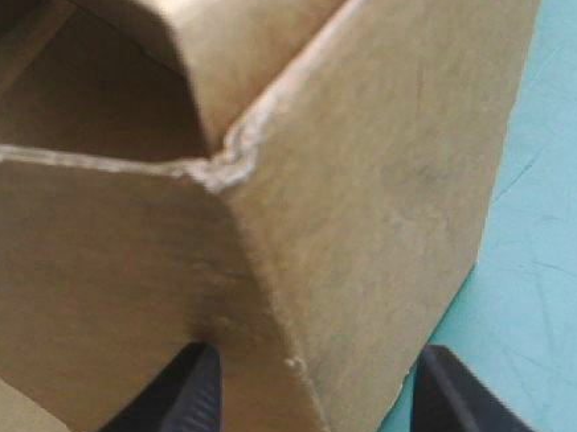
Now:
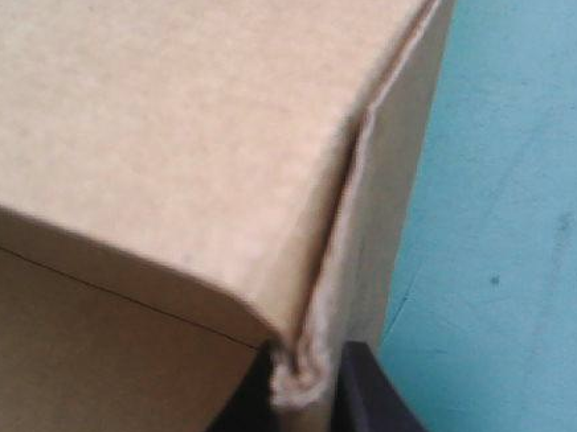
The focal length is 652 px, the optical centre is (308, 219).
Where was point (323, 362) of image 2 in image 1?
moved
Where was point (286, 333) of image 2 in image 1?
moved
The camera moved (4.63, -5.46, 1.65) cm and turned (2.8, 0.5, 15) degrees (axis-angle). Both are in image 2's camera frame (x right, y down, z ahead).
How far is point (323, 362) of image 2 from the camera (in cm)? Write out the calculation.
Same point in image 1: it moved, so can't triangulate
Depth ≈ 9.0 cm
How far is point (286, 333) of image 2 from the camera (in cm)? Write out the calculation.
Same point in image 1: it moved, so can't triangulate
Depth ≈ 8.7 cm
